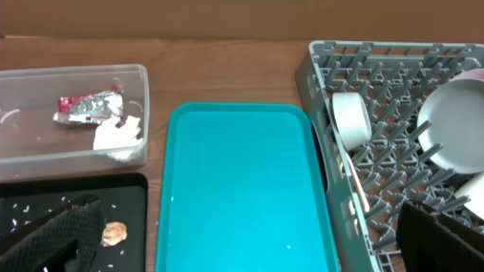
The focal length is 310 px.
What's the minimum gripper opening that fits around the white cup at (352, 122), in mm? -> 61 mm
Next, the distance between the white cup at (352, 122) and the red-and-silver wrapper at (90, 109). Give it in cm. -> 50 cm
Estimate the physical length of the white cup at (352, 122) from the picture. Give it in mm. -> 104 mm
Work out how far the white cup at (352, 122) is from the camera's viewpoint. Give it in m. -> 0.57 m
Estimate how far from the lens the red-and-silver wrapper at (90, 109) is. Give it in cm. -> 60 cm
